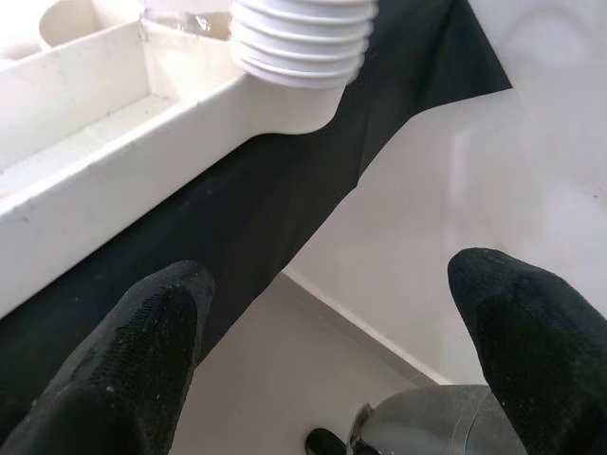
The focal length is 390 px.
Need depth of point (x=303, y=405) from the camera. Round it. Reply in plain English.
Point (x=303, y=405) has a depth from the camera of 83 centimetres.
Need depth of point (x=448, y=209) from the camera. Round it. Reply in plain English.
Point (x=448, y=209) has a depth from the camera of 58 centimetres.
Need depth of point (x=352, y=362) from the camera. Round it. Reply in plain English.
Point (x=352, y=362) has a depth from the camera of 88 centimetres.
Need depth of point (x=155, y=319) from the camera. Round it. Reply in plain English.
Point (x=155, y=319) has a depth from the camera of 7 centimetres.
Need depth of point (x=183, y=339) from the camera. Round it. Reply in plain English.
Point (x=183, y=339) has a depth from the camera of 8 centimetres.
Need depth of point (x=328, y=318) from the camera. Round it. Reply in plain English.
Point (x=328, y=318) has a depth from the camera of 92 centimetres.
